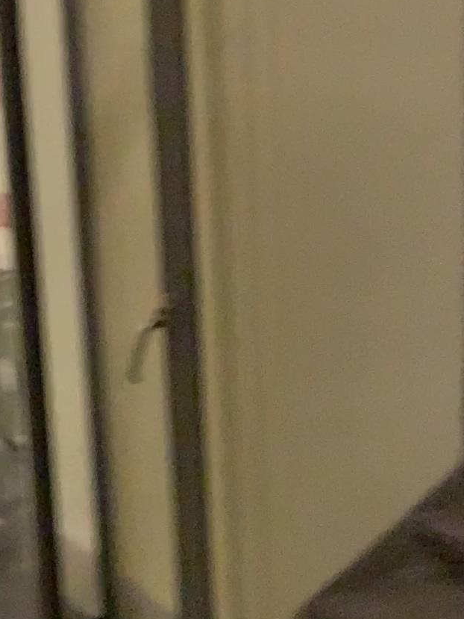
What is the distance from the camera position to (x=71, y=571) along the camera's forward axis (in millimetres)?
3288

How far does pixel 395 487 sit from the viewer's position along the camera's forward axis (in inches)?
115

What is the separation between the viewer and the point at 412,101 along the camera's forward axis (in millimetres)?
2759

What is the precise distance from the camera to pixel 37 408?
2.54 metres

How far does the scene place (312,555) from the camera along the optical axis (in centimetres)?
279

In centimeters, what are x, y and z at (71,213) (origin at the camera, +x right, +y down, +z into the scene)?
(-42, -25, 316)

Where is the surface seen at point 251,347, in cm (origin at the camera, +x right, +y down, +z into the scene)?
(4, 8, 261)

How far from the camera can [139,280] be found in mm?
2709

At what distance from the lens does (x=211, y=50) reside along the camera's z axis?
99.5 inches

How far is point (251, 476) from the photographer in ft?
8.76

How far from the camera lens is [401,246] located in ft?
9.21

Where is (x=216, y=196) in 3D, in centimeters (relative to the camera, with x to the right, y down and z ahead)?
(-3, -24, 255)
